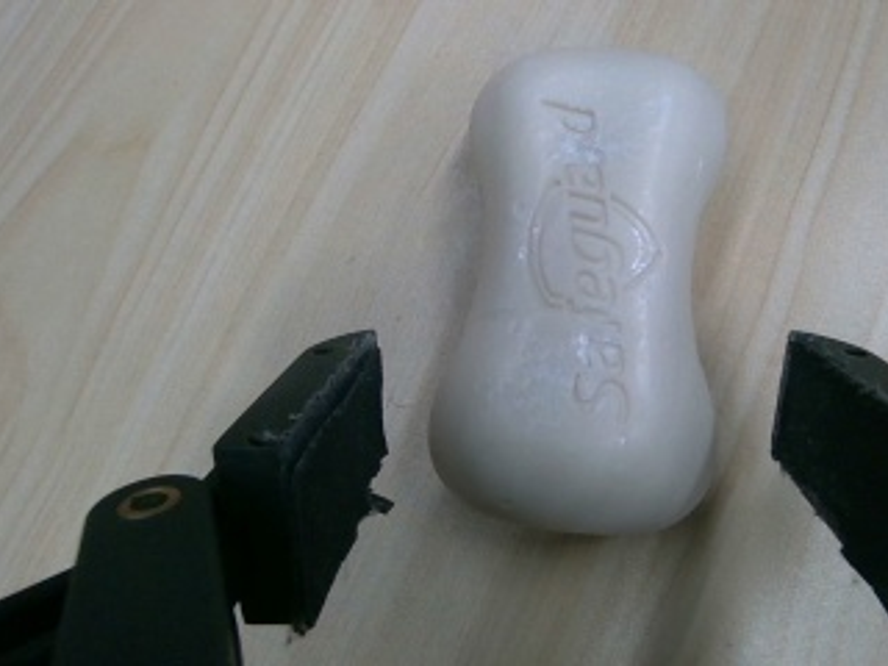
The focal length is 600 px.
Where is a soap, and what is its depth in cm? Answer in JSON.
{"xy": [573, 409], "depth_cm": 9.8}
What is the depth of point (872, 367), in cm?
8.2
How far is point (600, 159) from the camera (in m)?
0.107
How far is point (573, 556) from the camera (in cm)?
12.4
